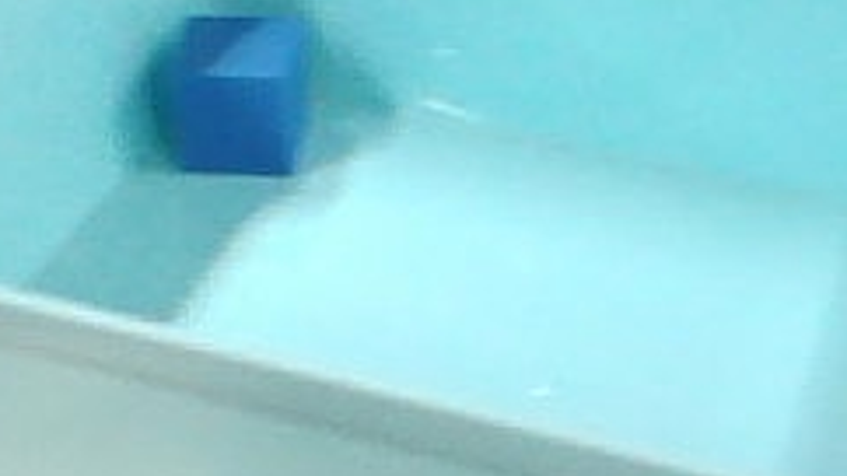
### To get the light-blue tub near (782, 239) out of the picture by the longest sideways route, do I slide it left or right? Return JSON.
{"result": "left"}

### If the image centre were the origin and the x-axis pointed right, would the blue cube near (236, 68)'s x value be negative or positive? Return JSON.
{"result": "negative"}

